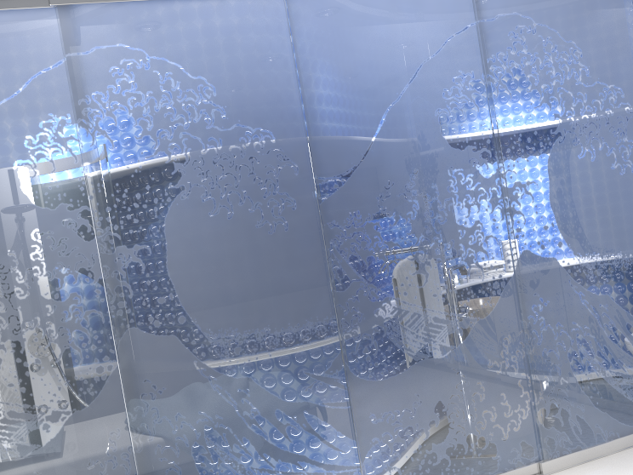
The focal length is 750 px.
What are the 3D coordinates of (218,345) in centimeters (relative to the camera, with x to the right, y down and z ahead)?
(-46, 50, 350)

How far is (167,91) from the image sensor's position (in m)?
3.46

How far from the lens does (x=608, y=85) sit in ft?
14.3

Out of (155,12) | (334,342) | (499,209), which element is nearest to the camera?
(155,12)

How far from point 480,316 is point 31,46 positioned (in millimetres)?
2561

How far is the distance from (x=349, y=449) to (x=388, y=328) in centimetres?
63

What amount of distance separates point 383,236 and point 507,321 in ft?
2.83

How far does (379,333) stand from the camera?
379 cm

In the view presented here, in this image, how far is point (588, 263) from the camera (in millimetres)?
4261

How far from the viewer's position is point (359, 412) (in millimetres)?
3731

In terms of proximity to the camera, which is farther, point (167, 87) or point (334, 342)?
point (334, 342)

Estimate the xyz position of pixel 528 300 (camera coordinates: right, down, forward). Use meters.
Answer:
(1.14, 0.34, 4.10)

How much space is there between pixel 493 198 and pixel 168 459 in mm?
2131

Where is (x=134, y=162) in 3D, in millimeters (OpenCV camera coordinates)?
(-825, -340, 3389)

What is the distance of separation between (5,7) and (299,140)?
1.44 metres

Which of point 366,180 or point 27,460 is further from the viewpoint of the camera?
point 366,180

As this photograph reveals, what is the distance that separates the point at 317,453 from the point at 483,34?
2335mm

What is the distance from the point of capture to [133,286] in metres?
3.36

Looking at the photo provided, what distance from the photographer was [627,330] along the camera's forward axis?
14.3 feet

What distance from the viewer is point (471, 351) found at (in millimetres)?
3986

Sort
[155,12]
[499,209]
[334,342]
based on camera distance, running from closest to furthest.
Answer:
1. [155,12]
2. [334,342]
3. [499,209]

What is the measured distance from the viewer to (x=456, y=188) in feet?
13.1
